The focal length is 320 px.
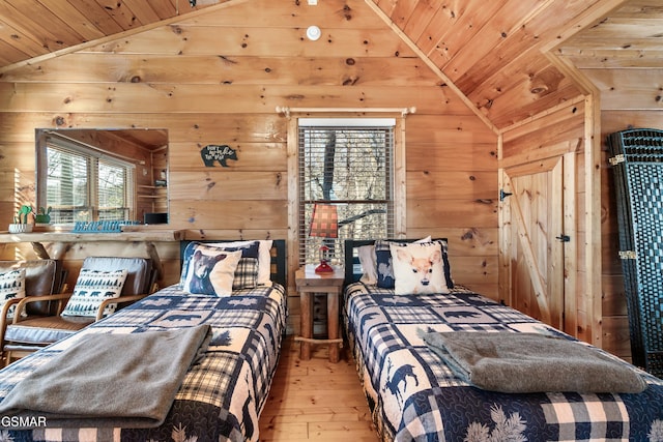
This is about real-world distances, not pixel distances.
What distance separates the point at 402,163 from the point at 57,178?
3282 millimetres

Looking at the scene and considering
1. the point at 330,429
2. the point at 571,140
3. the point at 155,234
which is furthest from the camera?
the point at 155,234

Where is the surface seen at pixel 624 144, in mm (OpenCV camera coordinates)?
(1959, -513, 2119)

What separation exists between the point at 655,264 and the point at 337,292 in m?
2.15

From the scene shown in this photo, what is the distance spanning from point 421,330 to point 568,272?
4.83 feet

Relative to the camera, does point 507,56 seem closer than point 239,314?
No

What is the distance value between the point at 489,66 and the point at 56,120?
390cm

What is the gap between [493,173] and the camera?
3148 mm

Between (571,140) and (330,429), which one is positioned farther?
(571,140)

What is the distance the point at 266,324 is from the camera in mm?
1951

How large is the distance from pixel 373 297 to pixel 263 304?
2.64ft

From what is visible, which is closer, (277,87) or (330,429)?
(330,429)

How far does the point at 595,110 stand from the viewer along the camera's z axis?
2.13 metres

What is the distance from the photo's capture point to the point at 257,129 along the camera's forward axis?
119 inches

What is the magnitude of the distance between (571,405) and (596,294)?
4.79ft

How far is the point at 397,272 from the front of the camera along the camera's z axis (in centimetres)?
247

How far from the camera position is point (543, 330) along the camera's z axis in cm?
170

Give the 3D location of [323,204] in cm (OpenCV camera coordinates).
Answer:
(-7, -15, 287)

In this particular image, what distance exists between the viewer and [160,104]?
300 centimetres

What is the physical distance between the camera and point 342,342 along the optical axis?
8.46 ft

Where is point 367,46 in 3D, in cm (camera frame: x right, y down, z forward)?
(34, -168, 303)

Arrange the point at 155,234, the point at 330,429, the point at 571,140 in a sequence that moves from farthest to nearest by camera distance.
the point at 155,234, the point at 571,140, the point at 330,429

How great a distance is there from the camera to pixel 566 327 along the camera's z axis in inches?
94.0
